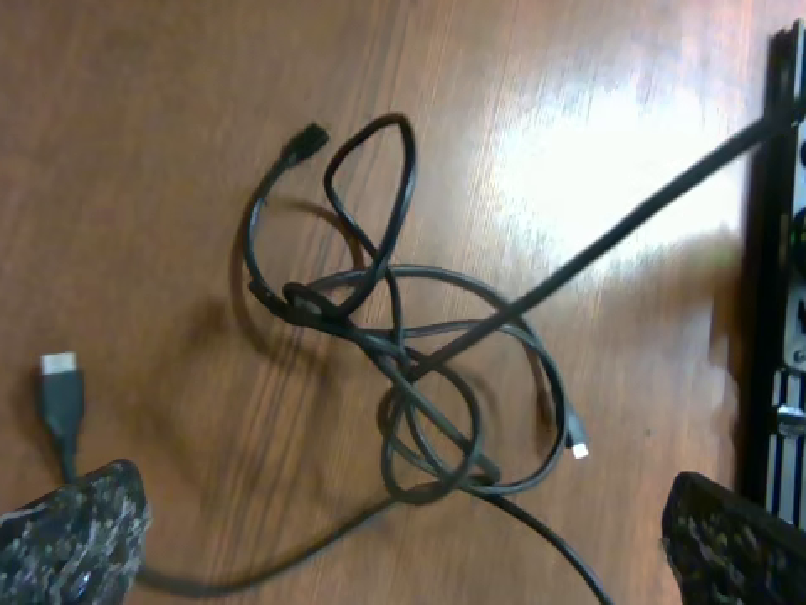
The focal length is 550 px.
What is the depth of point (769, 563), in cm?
7.0
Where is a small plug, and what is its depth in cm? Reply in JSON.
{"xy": [62, 395], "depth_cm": 27.4}
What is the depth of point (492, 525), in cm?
34.1
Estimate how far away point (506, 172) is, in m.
0.376
